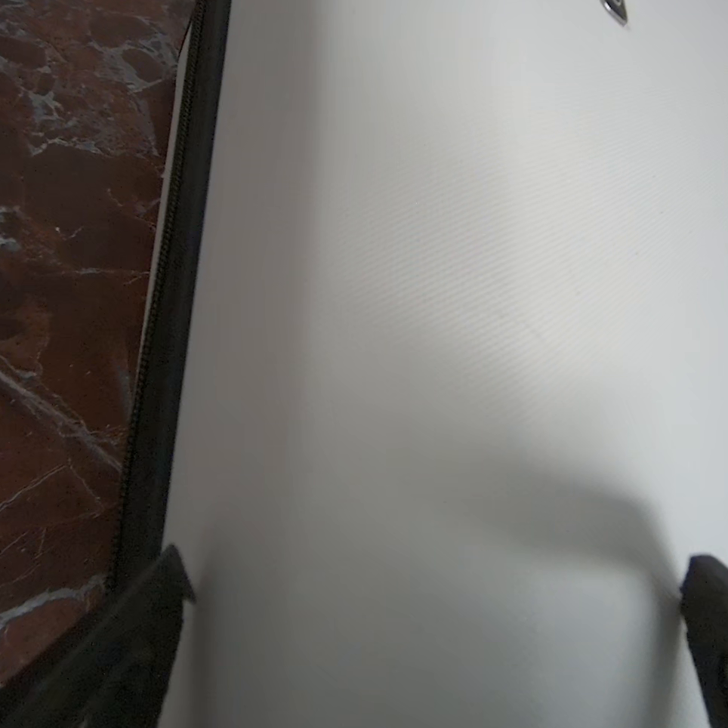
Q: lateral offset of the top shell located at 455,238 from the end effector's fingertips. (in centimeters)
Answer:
0.5 cm to the right
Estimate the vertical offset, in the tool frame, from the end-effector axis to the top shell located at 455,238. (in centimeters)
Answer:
5.4 cm up
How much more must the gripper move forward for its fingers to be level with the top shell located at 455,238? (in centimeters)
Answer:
approximately 2.8 cm
